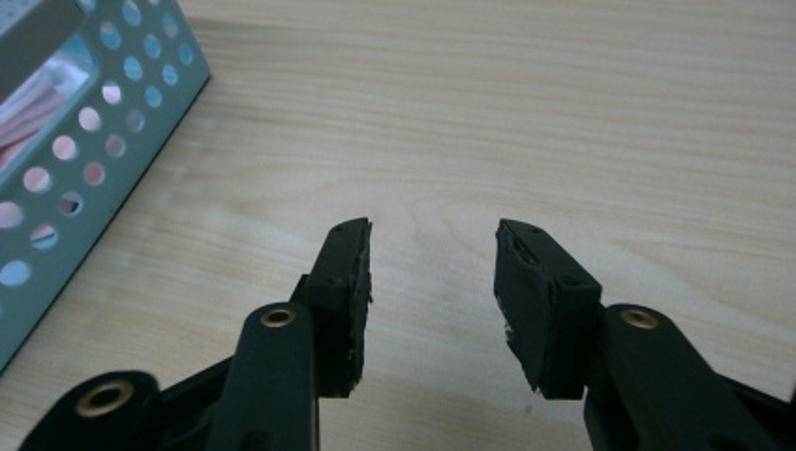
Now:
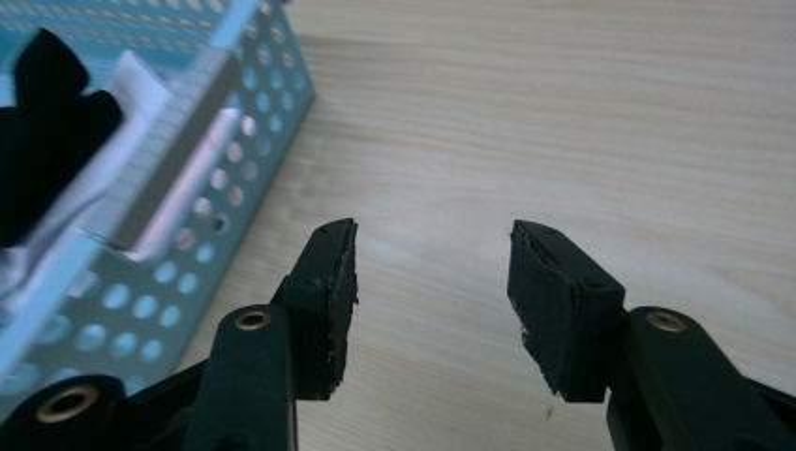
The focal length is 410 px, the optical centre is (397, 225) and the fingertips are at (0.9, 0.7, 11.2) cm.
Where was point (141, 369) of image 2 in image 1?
out of view
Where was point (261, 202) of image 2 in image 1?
[136, 186]
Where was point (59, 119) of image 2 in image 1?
out of view
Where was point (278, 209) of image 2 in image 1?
[155, 193]
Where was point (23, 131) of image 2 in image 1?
out of view
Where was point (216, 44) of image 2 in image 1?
out of view
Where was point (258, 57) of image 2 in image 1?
[123, 15]
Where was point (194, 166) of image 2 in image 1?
[21, 124]
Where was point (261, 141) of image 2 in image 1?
[132, 114]
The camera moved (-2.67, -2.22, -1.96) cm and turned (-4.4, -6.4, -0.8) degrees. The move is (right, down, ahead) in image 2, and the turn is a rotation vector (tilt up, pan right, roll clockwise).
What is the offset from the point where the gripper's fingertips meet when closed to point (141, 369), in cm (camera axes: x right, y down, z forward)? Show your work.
Same point in image 1: out of view, so can't triangulate
Depth by eye ≈ 16.4 cm
Right of the camera = (x − centre x) × depth ÷ focal length = (141 − 397) × 16.4 ÷ 410 = -10.2 cm
Down from the camera = (y − centre y) × depth ÷ focal length = (369 − 225) × 16.4 ÷ 410 = 5.8 cm
Offset = (right, down, depth) − fingertips = (-10.2, 5.8, 16.4) − (0.9, 0.7, 11.2) = (-11.1, 5.1, 5.2) cm
If I closed now, would that point be between the fingertips? no
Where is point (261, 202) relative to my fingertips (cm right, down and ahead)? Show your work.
Same point in image 1: (136, 186)
Lens distortion: small
With the camera's turn undone = (136, 186) rotated by (4.4, 6.4, 0.8) degrees = (195, 154)
Parallax in x = 195 − 261 = -66 px
Pixels from centre = 195 − 397 = -202 px
Depth = (focal length × move right − pixels from centre × move ahead) ÷ parallax = (410 × (-2.67) − (-202) × (-1.96)) ÷ (-66) = (-1094.7 − 395.92) ÷ (-66) = -1490.62 ÷ (-66) = 22.6 cm
Right of the camera = (x − centre x) × depth ÷ focal length = (261 − 397) × 22.6 ÷ 410 = -7.5 cm
Down from the camera = (y − centre y) × depth ÷ focal length = (202 − 225) × 22.6 ÷ 410 = -1.3 cm
Offset = (right, down, depth) − fingertips = (-7.5, -1.3, 22.6) − (0.9, 0.7, 11.2) = (-8.4, -2.0, 11.4) cm
If I closed now, would that point be between the fingertips? no
